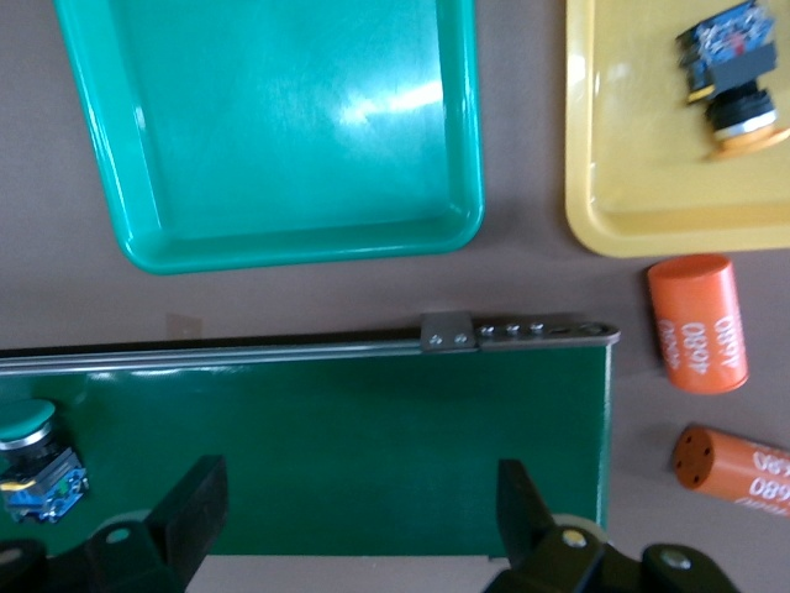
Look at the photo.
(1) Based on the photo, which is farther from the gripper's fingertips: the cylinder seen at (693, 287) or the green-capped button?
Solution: The green-capped button.
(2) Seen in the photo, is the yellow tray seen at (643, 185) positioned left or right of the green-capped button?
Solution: Right.
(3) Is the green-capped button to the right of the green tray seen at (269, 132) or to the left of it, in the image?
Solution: Left.
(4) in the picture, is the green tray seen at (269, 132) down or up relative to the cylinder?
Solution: Up.
